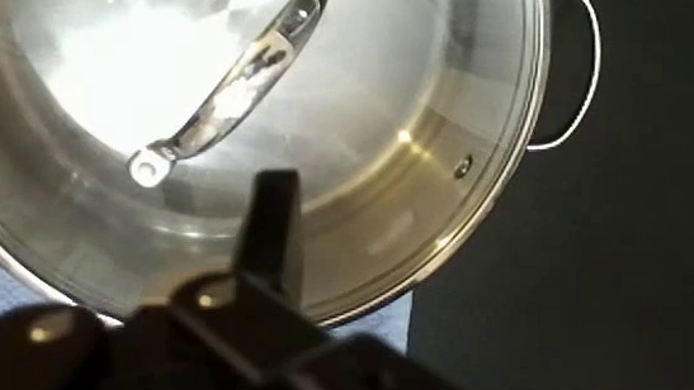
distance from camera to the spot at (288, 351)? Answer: 10.4 centimetres.
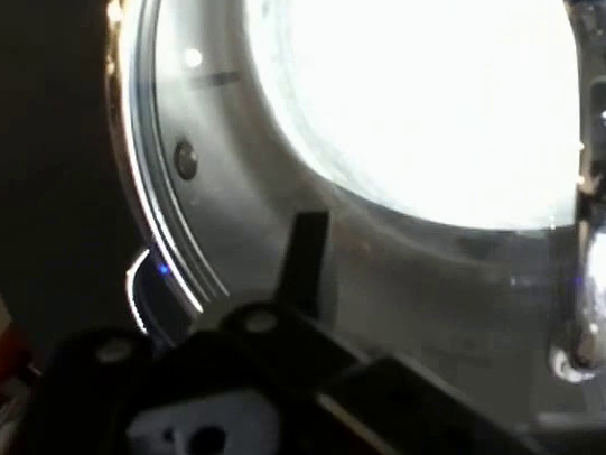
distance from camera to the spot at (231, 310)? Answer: 12.1 centimetres.
